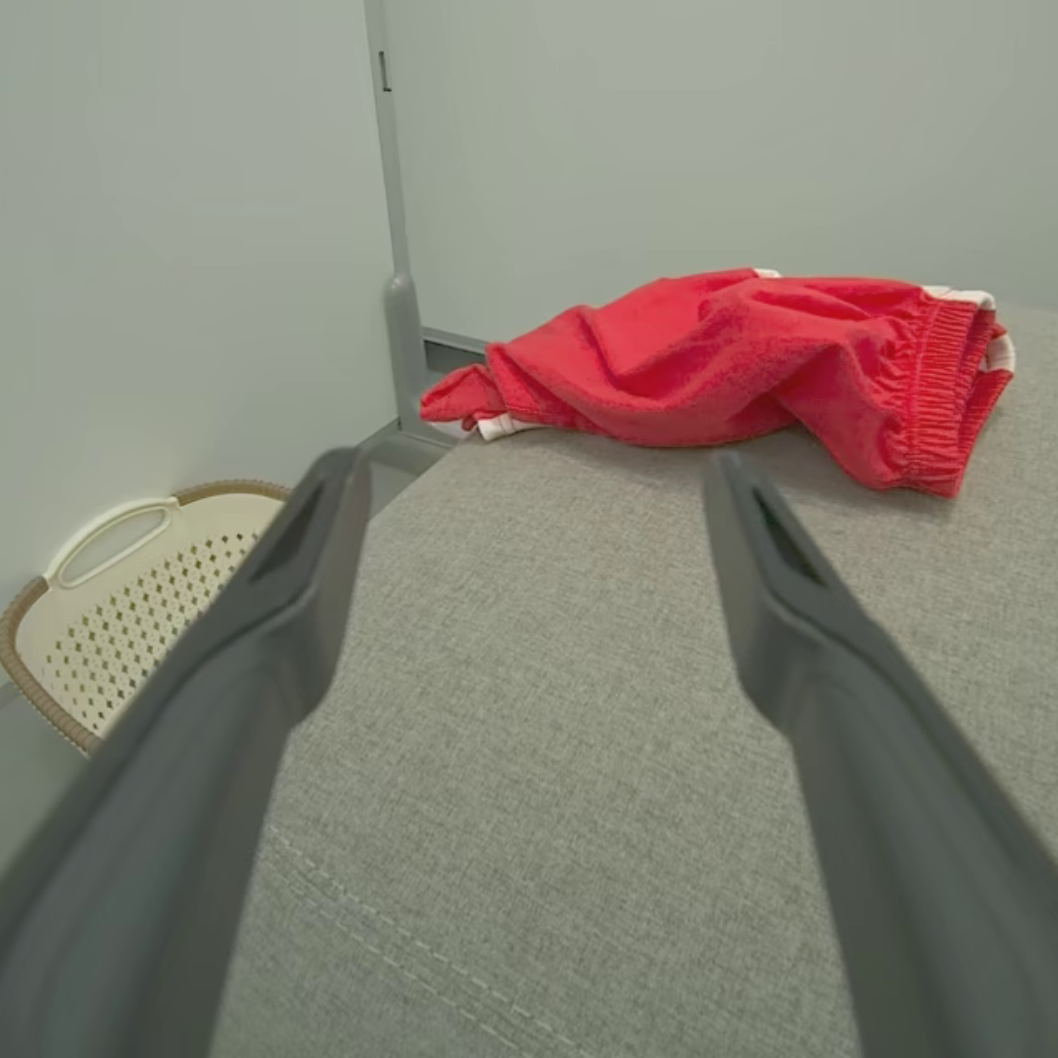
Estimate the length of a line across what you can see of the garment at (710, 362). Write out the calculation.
Actual span: about 21.7 cm
Edges: (519, 338), (997, 398)
Apparent span = sqrt((997 - 519)^2 + (398 - 338)^2) = 482 px
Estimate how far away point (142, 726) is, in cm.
6.8
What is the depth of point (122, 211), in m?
0.575
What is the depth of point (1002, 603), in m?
0.275
